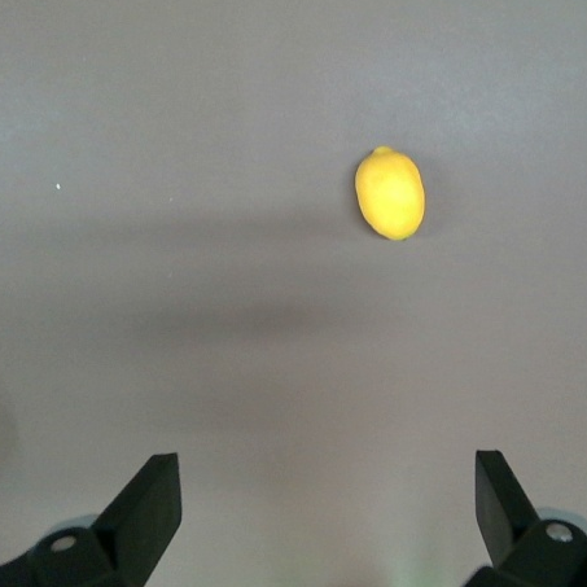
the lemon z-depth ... 484 mm.
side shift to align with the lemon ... Right: 40 mm.
